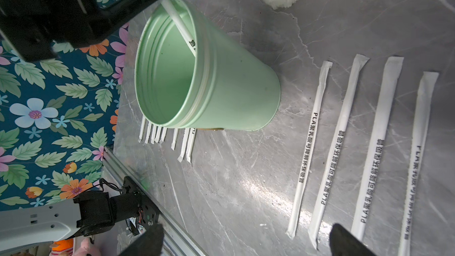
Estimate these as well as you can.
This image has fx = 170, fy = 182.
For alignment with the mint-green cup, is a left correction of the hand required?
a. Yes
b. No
a
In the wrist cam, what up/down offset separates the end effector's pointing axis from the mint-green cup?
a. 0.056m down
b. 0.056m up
b
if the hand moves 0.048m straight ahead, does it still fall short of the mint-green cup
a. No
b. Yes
b
